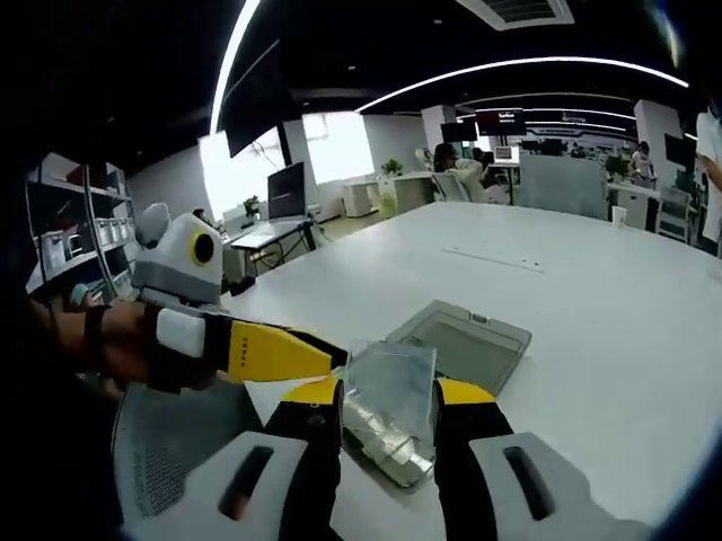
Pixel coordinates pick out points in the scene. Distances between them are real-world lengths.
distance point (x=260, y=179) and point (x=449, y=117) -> 491 cm.
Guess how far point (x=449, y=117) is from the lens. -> 511 cm.
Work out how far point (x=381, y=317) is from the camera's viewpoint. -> 43 cm.
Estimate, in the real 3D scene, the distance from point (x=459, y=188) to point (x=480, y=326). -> 203 cm.
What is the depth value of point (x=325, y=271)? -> 69 cm.
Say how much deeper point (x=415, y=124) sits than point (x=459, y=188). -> 366 cm.
